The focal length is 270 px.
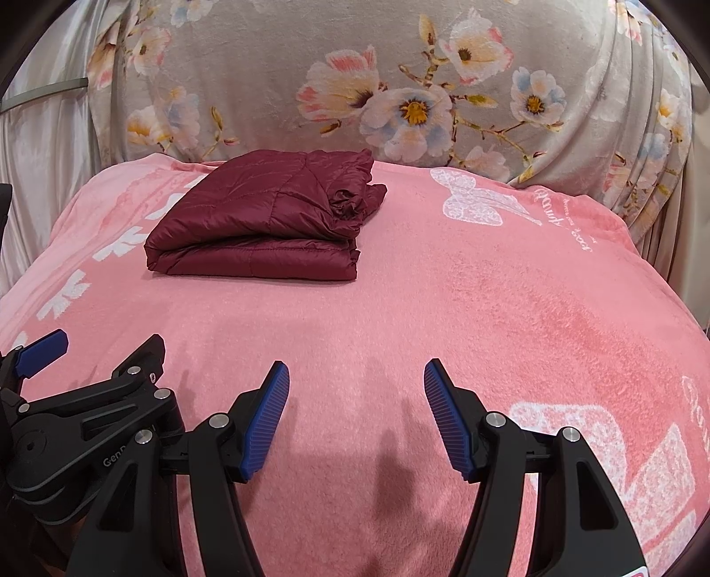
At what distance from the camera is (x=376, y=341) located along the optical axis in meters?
0.201

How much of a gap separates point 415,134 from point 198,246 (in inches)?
21.05

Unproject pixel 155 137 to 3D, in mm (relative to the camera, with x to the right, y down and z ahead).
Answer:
(-565, -451, 515)

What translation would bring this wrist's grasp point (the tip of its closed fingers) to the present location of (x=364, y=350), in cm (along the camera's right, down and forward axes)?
(0.5, 0.1, 6.4)

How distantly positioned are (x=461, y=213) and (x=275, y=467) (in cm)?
44.2

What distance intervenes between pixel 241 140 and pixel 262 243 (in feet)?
1.655

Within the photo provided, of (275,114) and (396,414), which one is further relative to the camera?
(275,114)

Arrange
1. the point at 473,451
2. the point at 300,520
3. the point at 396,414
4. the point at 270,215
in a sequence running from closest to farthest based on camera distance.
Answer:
the point at 473,451 < the point at 300,520 < the point at 396,414 < the point at 270,215

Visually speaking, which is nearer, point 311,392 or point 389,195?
point 311,392

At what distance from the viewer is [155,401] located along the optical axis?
0.073m

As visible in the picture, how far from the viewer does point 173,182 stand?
20.47 inches

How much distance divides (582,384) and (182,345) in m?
0.325

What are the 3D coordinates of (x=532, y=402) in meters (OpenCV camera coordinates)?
(0.122, 0.072, 0.152)

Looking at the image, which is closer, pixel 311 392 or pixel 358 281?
pixel 311 392

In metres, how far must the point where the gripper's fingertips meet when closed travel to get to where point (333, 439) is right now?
0.046

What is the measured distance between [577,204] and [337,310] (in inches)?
27.36

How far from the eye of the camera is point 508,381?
0.554 feet

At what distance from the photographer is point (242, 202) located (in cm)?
24.9

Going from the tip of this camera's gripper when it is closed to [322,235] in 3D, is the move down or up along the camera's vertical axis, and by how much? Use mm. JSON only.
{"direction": "up", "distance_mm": 95}

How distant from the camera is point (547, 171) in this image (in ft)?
1.725

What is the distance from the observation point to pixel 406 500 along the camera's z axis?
0.364 ft

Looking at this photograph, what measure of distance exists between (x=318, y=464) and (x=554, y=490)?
0.115 m

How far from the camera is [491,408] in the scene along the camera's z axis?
6.01 inches

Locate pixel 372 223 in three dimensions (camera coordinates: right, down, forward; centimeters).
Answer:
(2.1, -10.3, 37.2)

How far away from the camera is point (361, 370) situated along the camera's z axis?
0.589 feet

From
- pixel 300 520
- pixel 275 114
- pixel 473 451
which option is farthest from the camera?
pixel 275 114

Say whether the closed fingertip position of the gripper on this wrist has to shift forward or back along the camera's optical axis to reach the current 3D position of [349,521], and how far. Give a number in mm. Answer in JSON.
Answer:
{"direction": "back", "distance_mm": 27}
